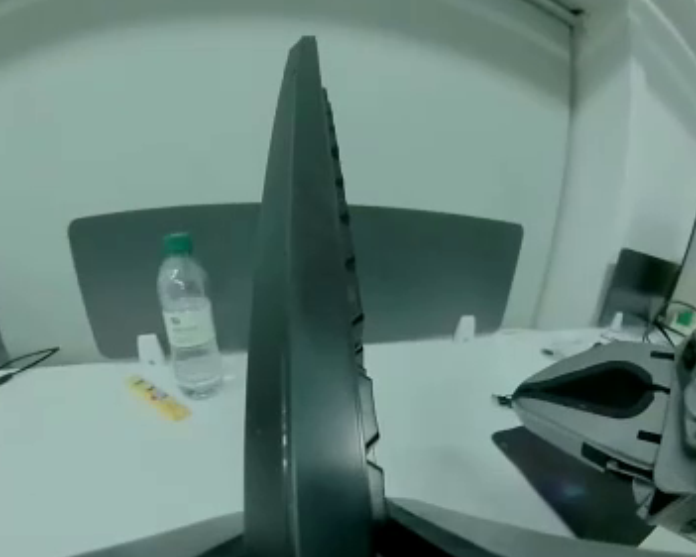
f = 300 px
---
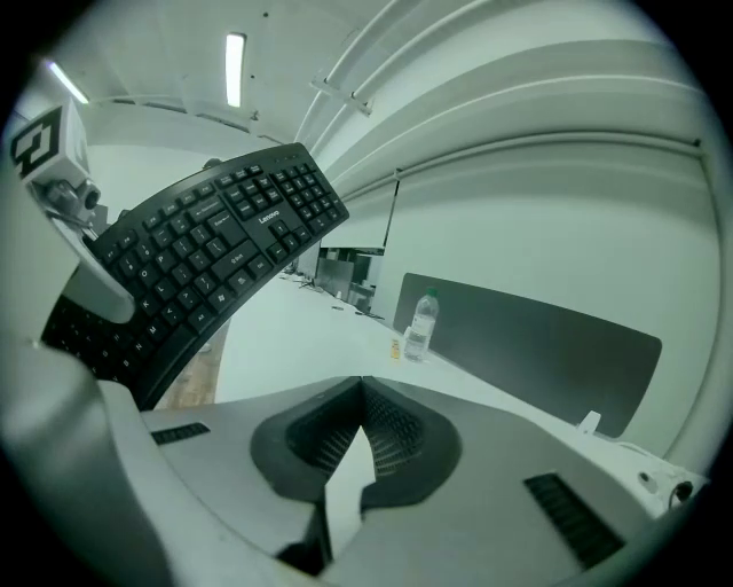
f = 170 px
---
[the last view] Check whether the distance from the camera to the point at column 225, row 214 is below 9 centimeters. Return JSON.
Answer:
{"answer": false}
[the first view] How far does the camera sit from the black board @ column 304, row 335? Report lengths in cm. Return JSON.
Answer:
{"answer_cm": 8.1}
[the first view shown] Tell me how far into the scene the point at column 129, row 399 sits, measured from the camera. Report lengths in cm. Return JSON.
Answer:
{"answer_cm": 35.4}
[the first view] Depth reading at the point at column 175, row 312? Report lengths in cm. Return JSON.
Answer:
{"answer_cm": 33.6}
